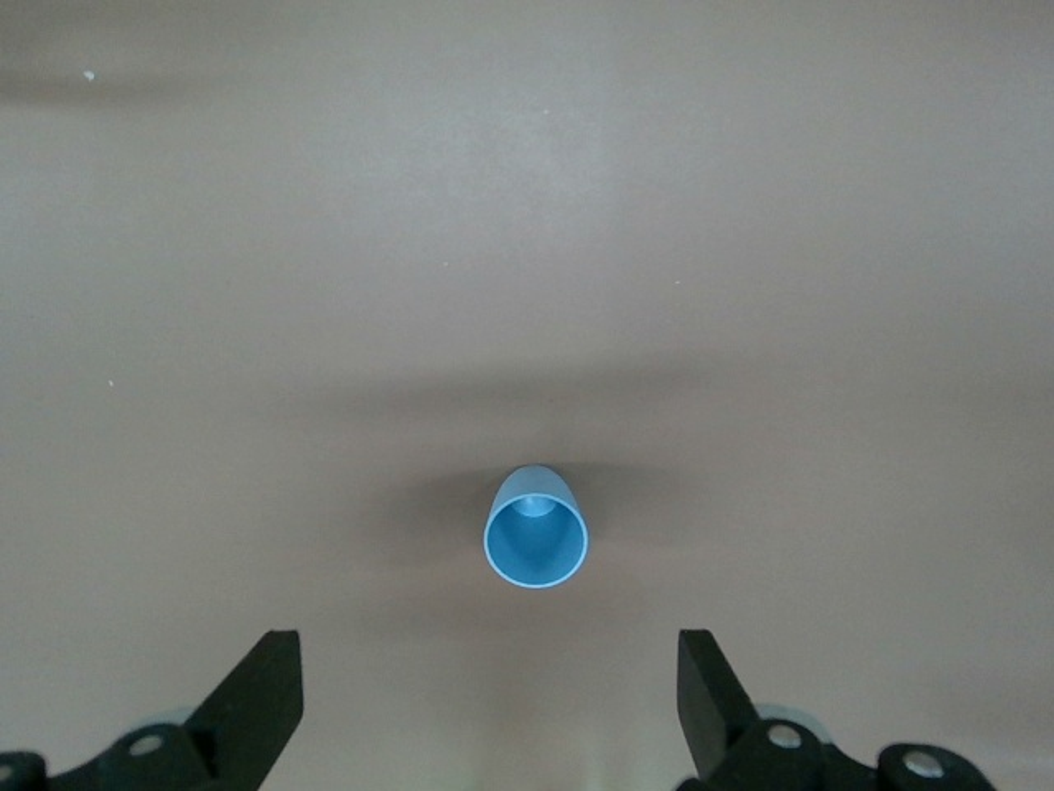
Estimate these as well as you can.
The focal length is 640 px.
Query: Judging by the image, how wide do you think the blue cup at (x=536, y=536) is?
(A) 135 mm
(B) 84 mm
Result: (B)
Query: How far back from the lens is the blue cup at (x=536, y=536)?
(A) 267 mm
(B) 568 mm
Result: (B)
